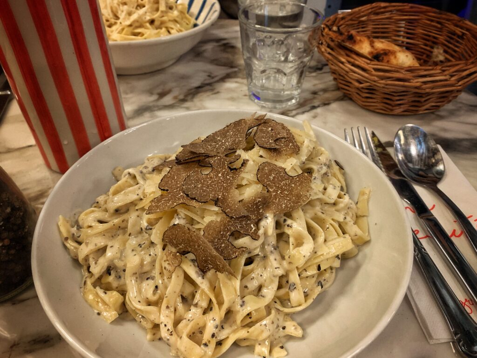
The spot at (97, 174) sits 318 mm from the camera.
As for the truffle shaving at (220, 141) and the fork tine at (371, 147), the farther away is the fork tine.
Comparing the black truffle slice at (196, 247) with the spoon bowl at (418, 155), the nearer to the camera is the black truffle slice.
